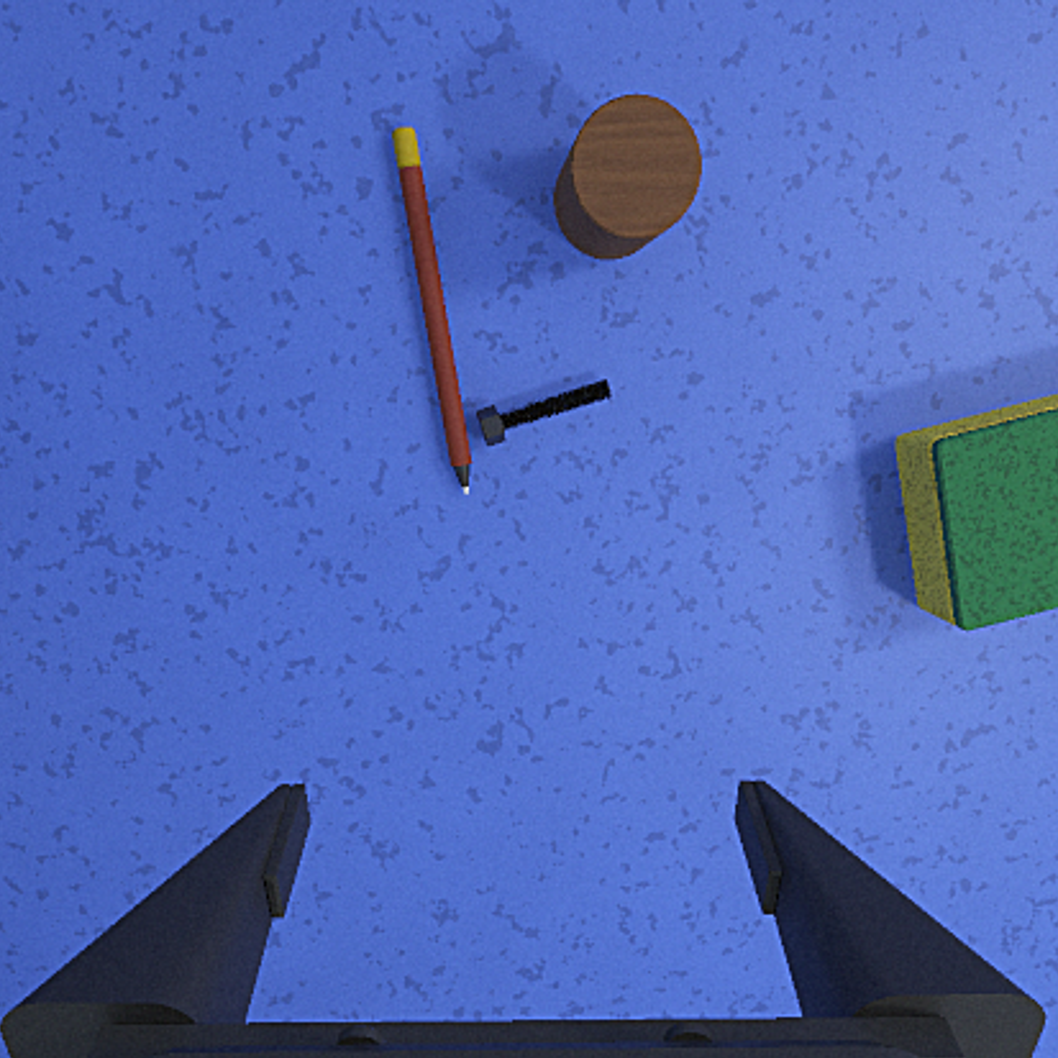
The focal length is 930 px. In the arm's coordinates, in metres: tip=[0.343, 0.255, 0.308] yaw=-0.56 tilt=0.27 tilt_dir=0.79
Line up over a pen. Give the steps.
Pen: at (431, 301)
Where the gripper would land: (486, 546)
Error right in the picture ≈ -0.018 m
Error up in the picture ≈ 0.093 m
Picture right, in the arm's axes = (cos(yaw), sin(yaw)) = (cos(-0.56), sin(-0.56)) = (0.847, -0.531)
Picture up, in the arm's axes = (-sin(yaw), cos(yaw)) = (0.531, 0.847)
Move = error right × picture right + error up × picture up = -0.018 × (0.847, -0.531) + 0.093 × (0.531, 0.847) = (0.034, 0.088) m
Target = tip + move = (0.343, 0.255) + (0.034, 0.088) = (0.377, 0.343) m
Distance to move = √(0.034² + 0.088²) = 0.094 m
Lined up before the move (within 0.02 m)? 0.094 ≥ 0.02, so no
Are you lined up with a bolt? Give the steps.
Bolt: at (539, 411)
Where the gripper would land: (486, 546)
Error right in the picture ≈ 0.021 m
Error up in the picture ≈ 0.053 m
Picture right, in the arm's axes = (cos(yaw), sin(yaw)) = (cos(-0.56), sin(-0.56)) = (0.847, -0.531)
Picture up, in the arm's axes = (-sin(yaw), cos(yaw)) = (0.531, 0.847)
Move = error right × picture right + error up × picture up = 0.021 × (0.847, -0.531) + 0.053 × (0.531, 0.847) = (0.046, 0.034) m
Target = tip + move = (0.343, 0.255) + (0.046, 0.034) = (0.389, 0.289) m
Distance to move = √(0.046² + 0.034²) = 0.057 m
Lined up (within 0.02 m)? 0.057 ≥ 0.02, so no
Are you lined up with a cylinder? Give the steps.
Cylinder: at (626, 178)
Where the gripper would land: (486, 546)
Error right in the picture ≈ 0.045 m
Error up in the picture ≈ 0.125 m
Picture right, in the arm's axes = (cos(yaw), sin(yaw)) = (cos(-0.56), sin(-0.56)) = (0.847, -0.531)
Picture up, in the arm's axes = (-sin(yaw), cos(yaw)) = (0.531, 0.847)
Move = error right × picture right + error up × picture up = 0.045 × (0.847, -0.531) + 0.125 × (0.531, 0.847) = (0.104, 0.082) m
Target = tip + move = (0.343, 0.255) + (0.104, 0.082) = (0.447, 0.337) m
Distance to move = √(0.104² + 0.082²) = 0.132 m
Lined up (within 0.02 m)? 0.132 ≥ 0.02, so no
